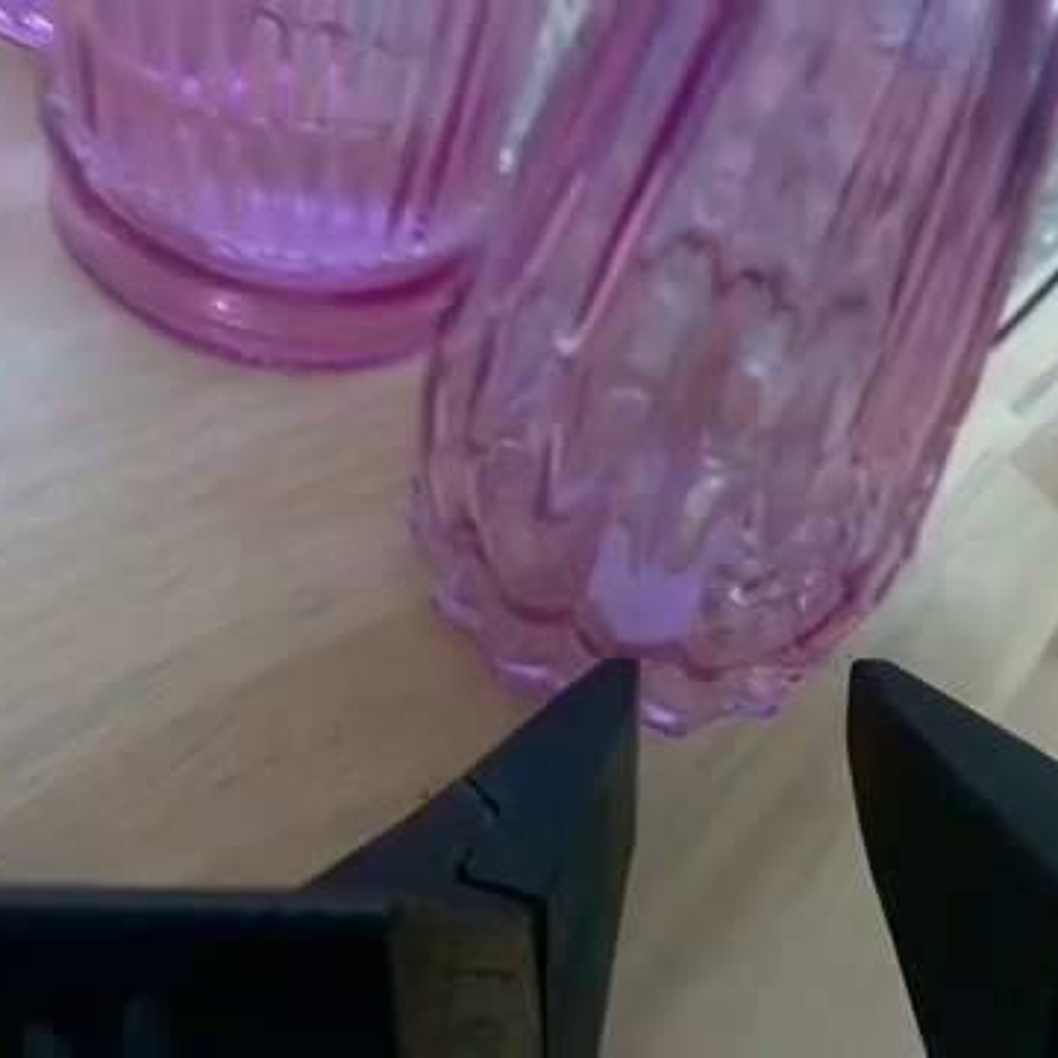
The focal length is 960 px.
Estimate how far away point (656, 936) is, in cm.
16.4
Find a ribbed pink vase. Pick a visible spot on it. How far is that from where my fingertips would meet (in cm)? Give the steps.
Where the fingertips would meet: pixel (757, 704), depth: about 11.0 cm
Ribbed pink vase: pixel (706, 368), depth: about 9.6 cm
Ahead = object depth - fingertip depth = 9.6 - 11.0 = -1.4 cm
Right of the fingertips: about -0.6 cm
Down from the fingertips: about -3.6 cm
Straight-line distance = sqrt(ahead^2 + right^2 + down^2) = sqrt((-1.4)^2 + (-0.6)^2 + (-3.6)^2) = 3.9 cm
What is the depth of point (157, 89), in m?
0.11
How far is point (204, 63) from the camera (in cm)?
10.9
